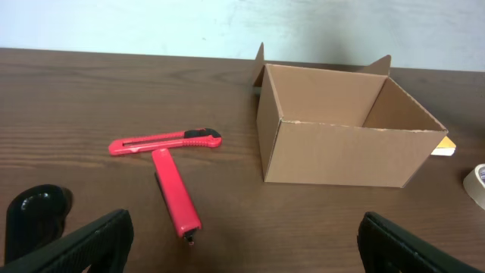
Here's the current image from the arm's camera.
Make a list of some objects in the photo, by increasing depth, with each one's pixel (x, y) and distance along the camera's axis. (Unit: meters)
cardboard box: [314, 126], 0.252 m
red utility knife: [209, 137], 0.349 m

